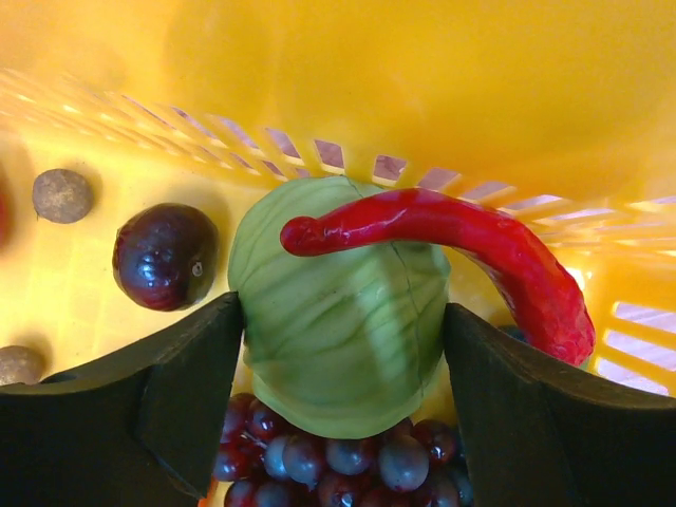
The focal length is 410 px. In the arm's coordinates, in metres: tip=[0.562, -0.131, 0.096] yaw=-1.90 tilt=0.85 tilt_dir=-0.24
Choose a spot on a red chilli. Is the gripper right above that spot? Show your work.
Red chilli: pixel (541, 293)
Going straight down, the gripper lands at: (342, 308)
Offset right in the image ~ 0.057 m
Offset up in the image ~ 0.011 m
Image right, in the arm's axes = (cos(yaw), sin(yaw)) = (cos(-1.90), sin(-1.90)) = (-0.323, -0.946)
Image up, in the arm's axes = (-sin(yaw), cos(yaw)) = (0.946, -0.323)
Move = offset right * image right + offset up * image up = 0.057 * (-0.323, -0.946) + 0.011 * (0.946, -0.323) = (-0.008, -0.057) m
New position = tip + move = (0.562, -0.131) + (-0.008, -0.057) = (0.554, -0.188) m
Distance to move = sqrt((-0.008)**2 + (-0.057)**2) = 0.058 m
Lined up (within 0.02 m)? 0.058 >= 0.02, so no
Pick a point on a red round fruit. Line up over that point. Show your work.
Red round fruit: pixel (165, 254)
Going straight down, the gripper lands at: (342, 308)
Offset right in the image ~ -0.082 m
Offset up in the image ~ 0.017 m
Image right, in the arm's axes = (cos(yaw), sin(yaw)) = (cos(-1.90), sin(-1.90)) = (-0.323, -0.946)
Image up, in the arm's axes = (-sin(yaw), cos(yaw)) = (0.946, -0.323)
Move = offset right * image right + offset up * image up = -0.082 * (-0.323, -0.946) + 0.017 * (0.946, -0.323) = (0.043, 0.072) m
New position = tip + move = (0.562, -0.131) + (0.043, 0.072) = (0.605, -0.059) m
Distance to move = sqrt(0.043**2 + 0.072**2) = 0.084 m
Already lined up (within 0.02 m)? 0.084 >= 0.02, so no
